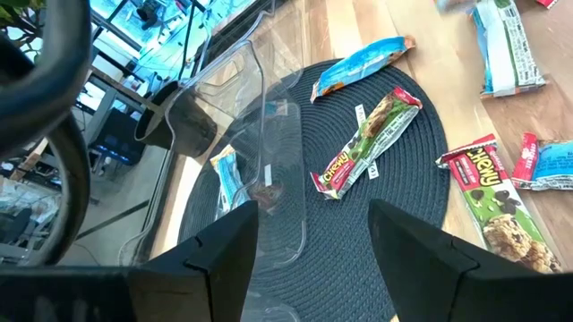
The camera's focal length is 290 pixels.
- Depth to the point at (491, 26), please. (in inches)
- 9.8 inches
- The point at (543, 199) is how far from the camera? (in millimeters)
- 186 millimeters
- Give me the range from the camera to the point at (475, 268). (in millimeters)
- 58 millimeters
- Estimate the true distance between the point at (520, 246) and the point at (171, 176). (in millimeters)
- 532 millimeters
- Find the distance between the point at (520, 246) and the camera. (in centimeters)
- 17.0 centimeters
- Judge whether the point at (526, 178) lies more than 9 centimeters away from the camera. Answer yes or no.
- yes
